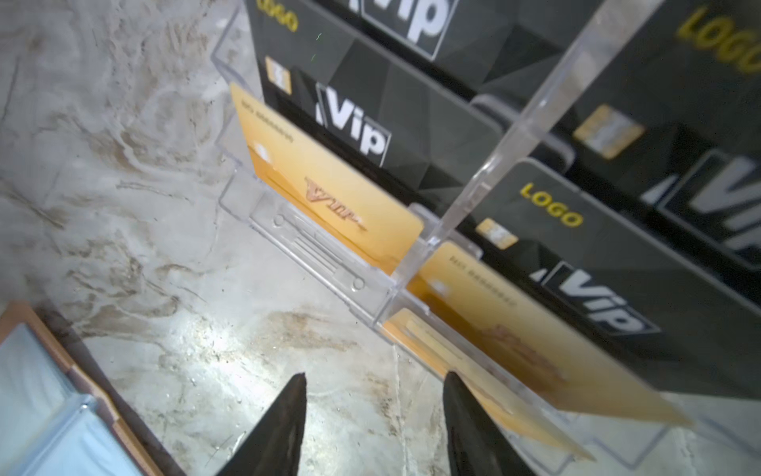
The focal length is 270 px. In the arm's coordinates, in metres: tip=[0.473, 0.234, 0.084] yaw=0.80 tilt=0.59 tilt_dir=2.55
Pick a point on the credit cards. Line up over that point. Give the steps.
Credit cards: pixel (329, 185)
Where the gripper would land: (386, 341)
Offset right in the picture ≈ -0.016 m
Offset up in the picture ≈ 0.070 m
Picture right, in the arm's axes = (cos(yaw), sin(yaw)) = (cos(0.80), sin(0.80)) = (0.697, 0.717)
Picture up, in the arm's axes = (-sin(yaw), cos(yaw)) = (-0.717, 0.697)
Move = offset right * picture right + offset up * picture up = -0.016 * (0.697, 0.717) + 0.070 * (-0.717, 0.697) = (-0.061, 0.037) m
Goal = tip + move = (0.473, 0.234) + (-0.061, 0.037) = (0.412, 0.271) m
Length of the move = sqrt((-0.061)^2 + 0.037^2) = 0.071 m
Lined up already (within 0.02 m)? 0.071 >= 0.02, so no
